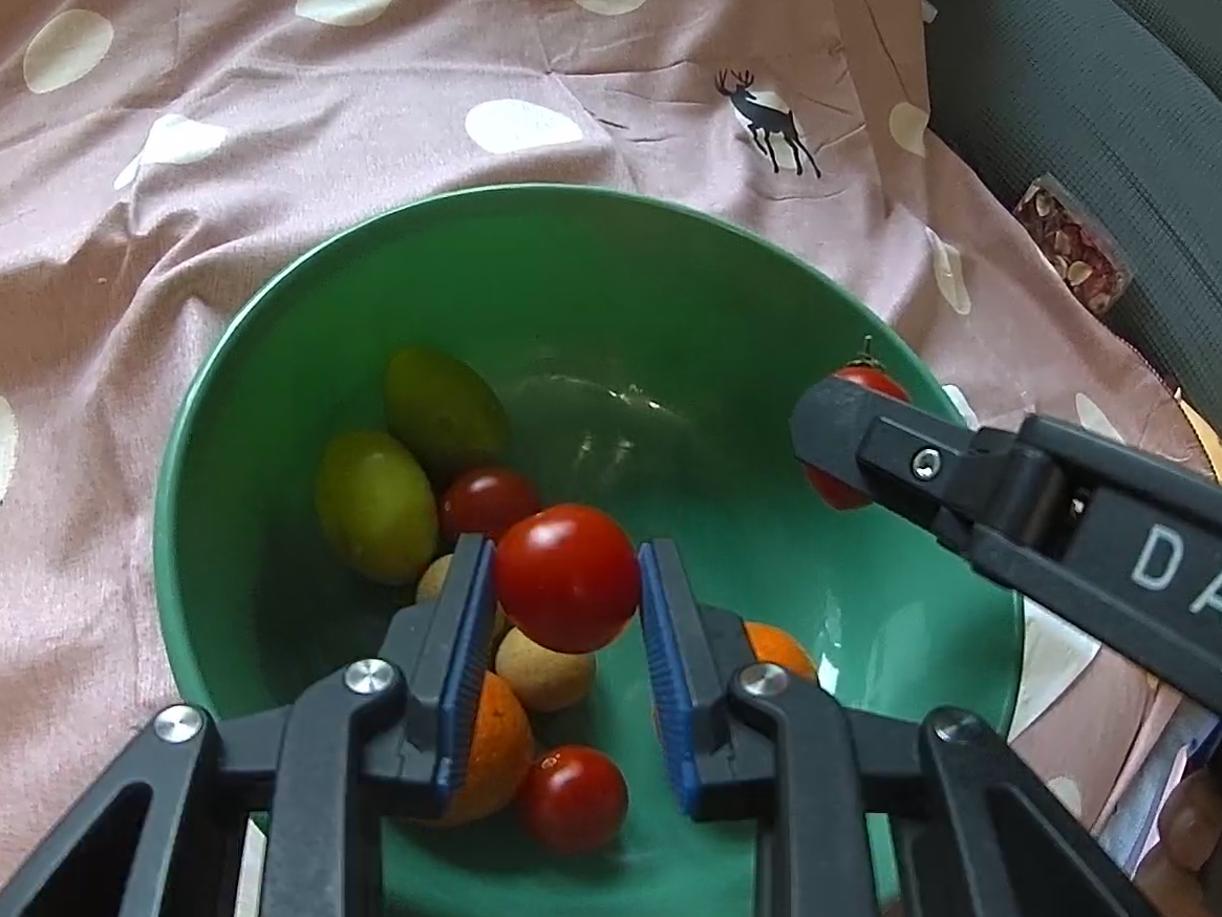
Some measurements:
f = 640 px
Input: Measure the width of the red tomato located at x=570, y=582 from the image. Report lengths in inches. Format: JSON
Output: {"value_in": 1.0}
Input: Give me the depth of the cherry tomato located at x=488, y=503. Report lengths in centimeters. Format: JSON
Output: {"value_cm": 17.7}
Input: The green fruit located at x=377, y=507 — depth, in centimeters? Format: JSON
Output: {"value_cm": 16.1}
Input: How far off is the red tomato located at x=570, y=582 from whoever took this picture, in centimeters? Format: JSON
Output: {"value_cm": 10.7}
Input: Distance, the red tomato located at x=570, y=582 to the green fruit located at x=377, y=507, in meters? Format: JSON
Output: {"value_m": 0.074}
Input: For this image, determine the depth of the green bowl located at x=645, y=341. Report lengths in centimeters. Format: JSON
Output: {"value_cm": 21.9}
